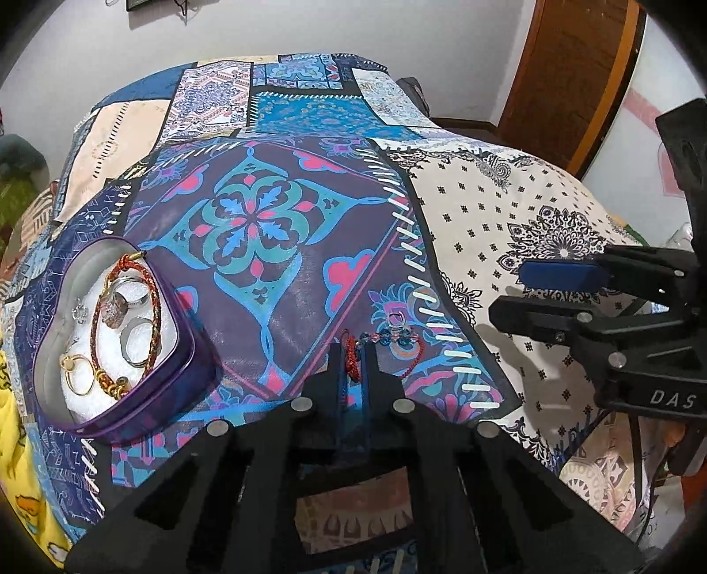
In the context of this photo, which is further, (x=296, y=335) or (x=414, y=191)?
(x=414, y=191)

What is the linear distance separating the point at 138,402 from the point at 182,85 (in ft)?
2.020

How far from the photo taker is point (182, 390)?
84 mm

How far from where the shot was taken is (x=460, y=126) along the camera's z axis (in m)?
1.643

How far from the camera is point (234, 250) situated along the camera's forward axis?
13.5cm

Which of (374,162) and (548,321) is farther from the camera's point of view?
(374,162)

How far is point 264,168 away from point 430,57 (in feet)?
5.377

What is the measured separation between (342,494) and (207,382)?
7.2 centimetres

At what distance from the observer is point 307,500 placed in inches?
3.06

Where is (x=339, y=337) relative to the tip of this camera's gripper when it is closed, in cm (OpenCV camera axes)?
(-0.7, -1.0, -0.5)

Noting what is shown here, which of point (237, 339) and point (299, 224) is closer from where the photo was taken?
point (237, 339)

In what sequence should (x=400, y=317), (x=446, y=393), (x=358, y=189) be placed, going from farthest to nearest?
(x=358, y=189)
(x=400, y=317)
(x=446, y=393)

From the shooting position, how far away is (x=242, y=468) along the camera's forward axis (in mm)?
61

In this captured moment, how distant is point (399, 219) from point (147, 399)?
0.159m

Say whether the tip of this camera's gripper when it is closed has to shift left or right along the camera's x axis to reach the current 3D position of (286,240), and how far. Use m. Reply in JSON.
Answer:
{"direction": "left", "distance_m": 0.036}

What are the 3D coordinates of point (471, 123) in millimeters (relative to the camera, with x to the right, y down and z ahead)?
(890, -1218, 1655)

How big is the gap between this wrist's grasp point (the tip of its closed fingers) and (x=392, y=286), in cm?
4.2

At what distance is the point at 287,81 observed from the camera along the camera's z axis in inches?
16.90

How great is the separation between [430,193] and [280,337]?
13.7 centimetres

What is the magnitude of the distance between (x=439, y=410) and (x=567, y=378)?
9.0cm

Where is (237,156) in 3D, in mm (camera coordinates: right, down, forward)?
(-85, -93, 168)

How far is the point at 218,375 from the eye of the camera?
0.342ft

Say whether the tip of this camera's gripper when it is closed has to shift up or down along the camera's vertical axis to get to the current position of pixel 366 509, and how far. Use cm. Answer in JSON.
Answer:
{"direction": "down", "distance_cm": 5.3}

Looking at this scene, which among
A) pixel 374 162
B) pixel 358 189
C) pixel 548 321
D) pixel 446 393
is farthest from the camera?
pixel 374 162

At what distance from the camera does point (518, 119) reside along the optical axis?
4.614 ft

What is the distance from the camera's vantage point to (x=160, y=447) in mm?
78

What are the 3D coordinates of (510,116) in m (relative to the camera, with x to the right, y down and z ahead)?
(1.143, -1.230, 1.456)
